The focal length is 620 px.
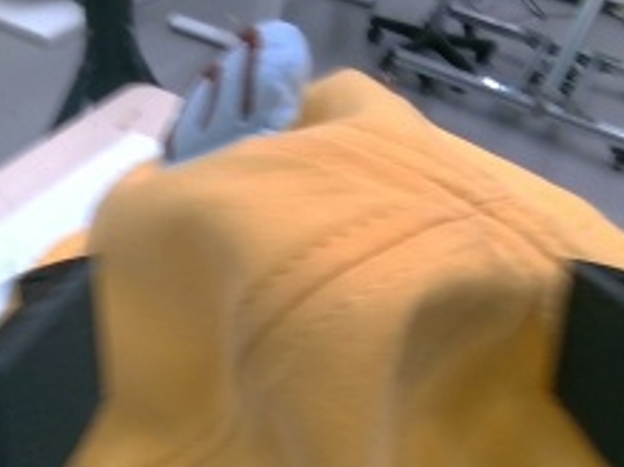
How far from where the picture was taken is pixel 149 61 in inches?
80.77

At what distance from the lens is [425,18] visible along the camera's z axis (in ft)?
8.768

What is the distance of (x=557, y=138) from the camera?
7.181ft

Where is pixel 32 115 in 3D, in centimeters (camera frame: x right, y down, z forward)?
(-77.9, -32.9, 168.5)

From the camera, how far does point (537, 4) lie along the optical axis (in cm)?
317.1

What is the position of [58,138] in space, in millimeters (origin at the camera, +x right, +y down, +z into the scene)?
(-253, -95, 604)

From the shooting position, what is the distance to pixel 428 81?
2.285 m

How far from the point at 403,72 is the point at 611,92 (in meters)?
0.904

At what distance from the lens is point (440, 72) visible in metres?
2.190

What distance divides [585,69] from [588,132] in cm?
53.0

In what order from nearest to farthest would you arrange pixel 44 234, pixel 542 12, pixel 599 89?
pixel 44 234, pixel 599 89, pixel 542 12

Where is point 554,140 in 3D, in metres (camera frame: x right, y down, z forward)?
(0.815, -0.311, 2.174)

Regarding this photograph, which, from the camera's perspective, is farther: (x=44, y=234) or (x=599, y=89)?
(x=599, y=89)

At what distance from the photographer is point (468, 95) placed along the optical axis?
2.313 metres

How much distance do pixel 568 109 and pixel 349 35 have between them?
873mm

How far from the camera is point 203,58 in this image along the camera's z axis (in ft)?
6.960

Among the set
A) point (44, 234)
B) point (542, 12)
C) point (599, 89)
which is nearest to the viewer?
point (44, 234)

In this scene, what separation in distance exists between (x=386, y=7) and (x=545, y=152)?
1033 millimetres

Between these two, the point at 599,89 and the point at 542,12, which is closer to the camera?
the point at 599,89

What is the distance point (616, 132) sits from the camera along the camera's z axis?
2098mm

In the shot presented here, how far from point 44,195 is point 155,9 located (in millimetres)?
2044

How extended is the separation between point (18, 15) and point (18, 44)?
13.8 cm
